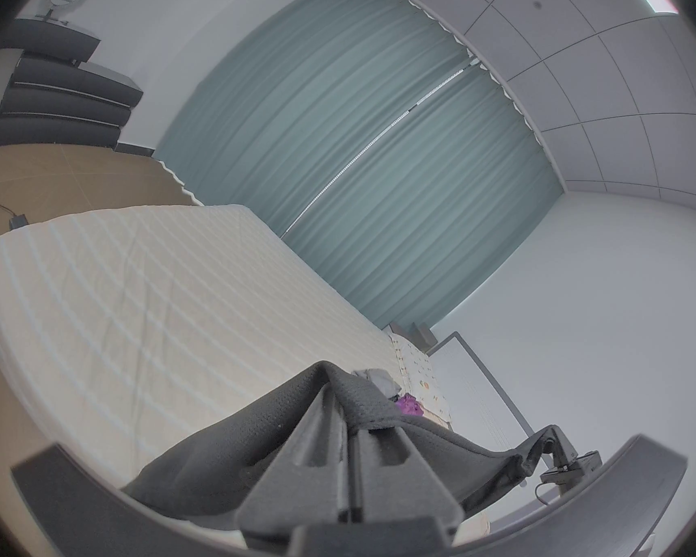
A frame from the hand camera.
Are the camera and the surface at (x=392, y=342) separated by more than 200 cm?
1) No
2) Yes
1) No
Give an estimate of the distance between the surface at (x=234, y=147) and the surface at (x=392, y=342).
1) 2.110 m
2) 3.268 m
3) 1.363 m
1) 2.110 m
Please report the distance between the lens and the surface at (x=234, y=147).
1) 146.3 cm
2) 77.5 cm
1) 146.3 cm
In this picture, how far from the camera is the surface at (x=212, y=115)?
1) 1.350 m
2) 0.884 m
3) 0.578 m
1) 1.350 m
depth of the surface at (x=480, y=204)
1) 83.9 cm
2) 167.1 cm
2) 167.1 cm
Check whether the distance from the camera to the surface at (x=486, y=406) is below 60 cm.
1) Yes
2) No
2) No
